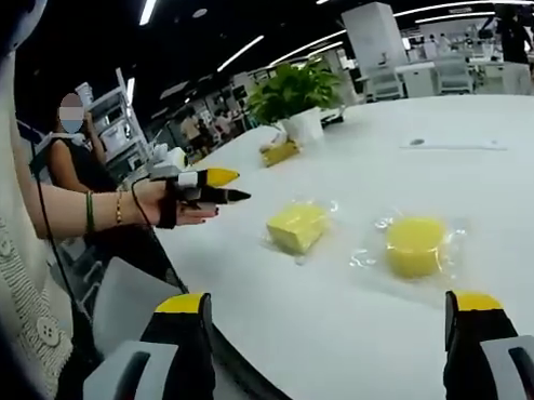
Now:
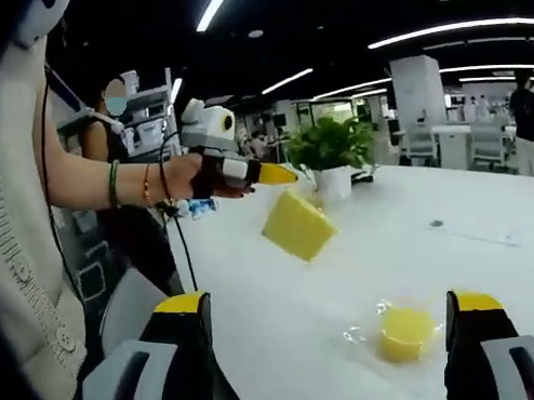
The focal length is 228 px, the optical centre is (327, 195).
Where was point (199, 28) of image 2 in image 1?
[142, 21]
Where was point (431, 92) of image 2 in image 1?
[388, 36]
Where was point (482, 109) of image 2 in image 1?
[443, 46]
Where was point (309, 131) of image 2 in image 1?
[269, 82]
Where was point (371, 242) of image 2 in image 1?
[354, 170]
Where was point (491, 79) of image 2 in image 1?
[448, 17]
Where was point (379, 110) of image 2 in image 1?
[338, 63]
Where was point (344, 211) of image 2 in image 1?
[319, 149]
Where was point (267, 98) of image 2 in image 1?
[223, 75]
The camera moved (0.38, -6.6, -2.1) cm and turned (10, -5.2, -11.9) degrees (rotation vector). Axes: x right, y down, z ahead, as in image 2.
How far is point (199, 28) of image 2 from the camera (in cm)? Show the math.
Same point in image 1: (142, 21)
Lens distortion: too large to triangulate
Depth by eye: about 189.6 cm
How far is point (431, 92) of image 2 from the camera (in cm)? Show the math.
Same point in image 1: (388, 36)
Lens distortion: too large to triangulate
Depth by eye: about 461.5 cm
